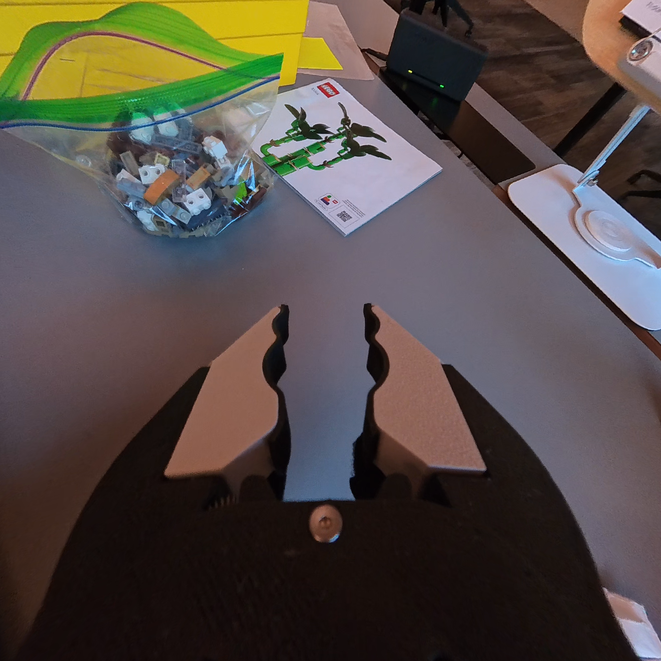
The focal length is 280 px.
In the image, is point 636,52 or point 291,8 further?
point 291,8

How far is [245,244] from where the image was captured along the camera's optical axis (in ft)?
0.77

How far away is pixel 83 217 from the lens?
8.51 inches

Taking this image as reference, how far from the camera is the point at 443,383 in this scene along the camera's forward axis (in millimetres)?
86

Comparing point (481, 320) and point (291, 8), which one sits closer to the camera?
point (481, 320)

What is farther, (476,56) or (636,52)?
(476,56)

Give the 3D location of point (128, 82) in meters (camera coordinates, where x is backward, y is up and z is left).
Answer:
(-0.145, 0.129, 0.105)

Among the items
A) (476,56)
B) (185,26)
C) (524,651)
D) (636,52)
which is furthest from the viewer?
(476,56)

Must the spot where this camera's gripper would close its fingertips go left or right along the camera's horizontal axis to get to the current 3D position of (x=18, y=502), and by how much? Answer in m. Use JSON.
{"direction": "left", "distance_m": 0.159}

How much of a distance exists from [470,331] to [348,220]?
153 millimetres

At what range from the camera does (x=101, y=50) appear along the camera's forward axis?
137 millimetres

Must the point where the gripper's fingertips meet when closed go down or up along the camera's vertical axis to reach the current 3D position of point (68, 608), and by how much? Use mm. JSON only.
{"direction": "down", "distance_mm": 57}

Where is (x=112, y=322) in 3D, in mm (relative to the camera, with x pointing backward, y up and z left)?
(-189, 6, 148)

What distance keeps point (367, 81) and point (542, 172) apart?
0.883ft

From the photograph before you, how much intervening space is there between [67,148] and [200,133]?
74 millimetres

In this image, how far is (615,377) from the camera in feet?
0.84

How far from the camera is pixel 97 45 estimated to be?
136 mm

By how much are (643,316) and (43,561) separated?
20.32 inches

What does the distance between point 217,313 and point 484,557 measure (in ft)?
0.66

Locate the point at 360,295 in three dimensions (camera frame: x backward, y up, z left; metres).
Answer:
(-0.238, 0.030, -0.026)

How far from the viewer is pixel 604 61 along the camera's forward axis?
0.771ft

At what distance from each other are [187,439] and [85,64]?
0.637 feet

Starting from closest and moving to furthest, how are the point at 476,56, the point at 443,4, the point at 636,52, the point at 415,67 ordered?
1. the point at 636,52
2. the point at 476,56
3. the point at 415,67
4. the point at 443,4

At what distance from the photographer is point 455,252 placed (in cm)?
28.2

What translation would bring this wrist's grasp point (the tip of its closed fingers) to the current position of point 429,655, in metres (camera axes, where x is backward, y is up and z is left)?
(0.116, -0.057, -0.015)

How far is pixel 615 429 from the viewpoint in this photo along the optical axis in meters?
0.23

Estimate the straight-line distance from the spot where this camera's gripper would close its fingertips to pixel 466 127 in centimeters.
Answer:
40.9
